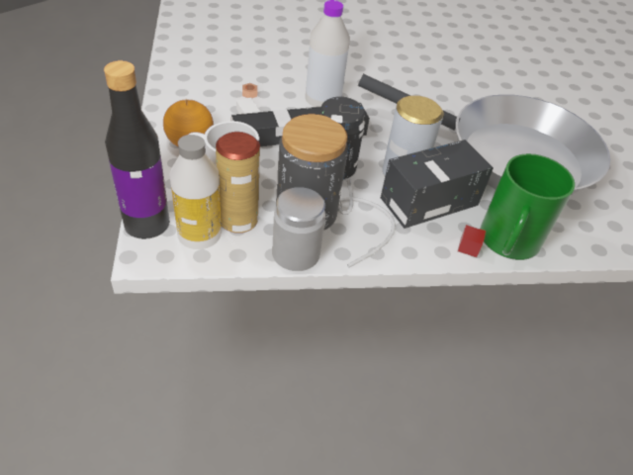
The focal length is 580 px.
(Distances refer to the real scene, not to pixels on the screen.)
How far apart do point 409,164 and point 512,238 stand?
16.9 cm

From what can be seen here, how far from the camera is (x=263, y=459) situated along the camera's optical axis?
1479 millimetres

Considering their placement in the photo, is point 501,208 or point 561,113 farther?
point 561,113

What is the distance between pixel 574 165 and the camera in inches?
36.85

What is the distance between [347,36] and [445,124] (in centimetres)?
20.8

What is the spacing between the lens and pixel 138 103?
0.635 meters

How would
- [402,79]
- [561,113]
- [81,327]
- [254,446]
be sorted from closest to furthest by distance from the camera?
[561,113], [402,79], [254,446], [81,327]

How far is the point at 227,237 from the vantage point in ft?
2.524

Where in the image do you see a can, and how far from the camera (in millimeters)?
(412, 127), 787 millimeters

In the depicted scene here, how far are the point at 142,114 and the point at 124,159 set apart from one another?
0.183ft

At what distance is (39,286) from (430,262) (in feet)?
4.670

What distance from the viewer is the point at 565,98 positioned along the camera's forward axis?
1080mm

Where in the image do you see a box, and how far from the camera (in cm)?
(434,182), 76.8 cm

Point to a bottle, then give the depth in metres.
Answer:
(196,195), 0.682 metres

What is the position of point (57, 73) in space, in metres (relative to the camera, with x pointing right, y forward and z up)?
(-1.134, 2.546, 0.718)

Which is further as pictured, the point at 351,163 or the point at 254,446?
the point at 254,446

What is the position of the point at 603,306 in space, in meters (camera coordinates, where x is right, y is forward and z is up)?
(0.952, 1.924, -0.228)

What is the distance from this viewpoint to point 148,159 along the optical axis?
66.9cm

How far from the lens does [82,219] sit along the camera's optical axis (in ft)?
6.496

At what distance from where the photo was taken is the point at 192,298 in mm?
1798
